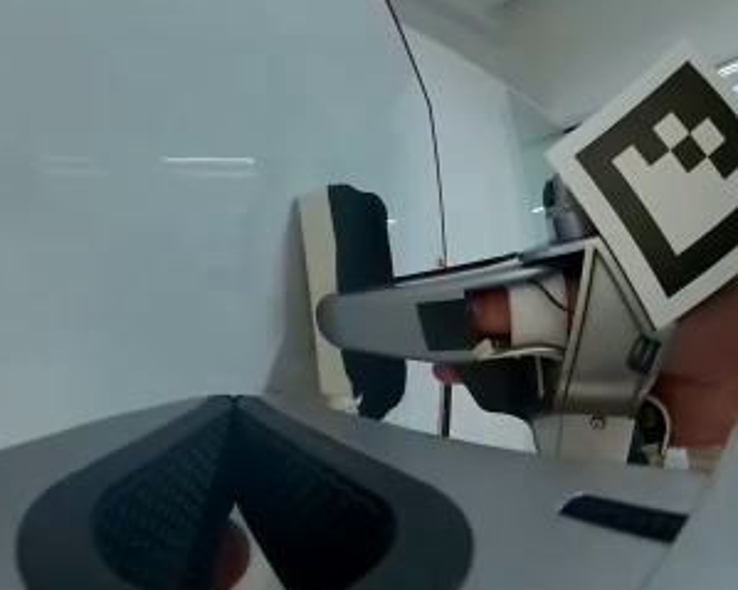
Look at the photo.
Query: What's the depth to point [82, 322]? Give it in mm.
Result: approx. 79 mm
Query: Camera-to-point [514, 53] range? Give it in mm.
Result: approx. 2790 mm
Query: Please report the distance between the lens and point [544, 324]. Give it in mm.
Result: approx. 151 mm
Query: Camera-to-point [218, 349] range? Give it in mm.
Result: approx. 134 mm
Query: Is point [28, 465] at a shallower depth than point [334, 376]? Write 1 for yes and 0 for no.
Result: 1
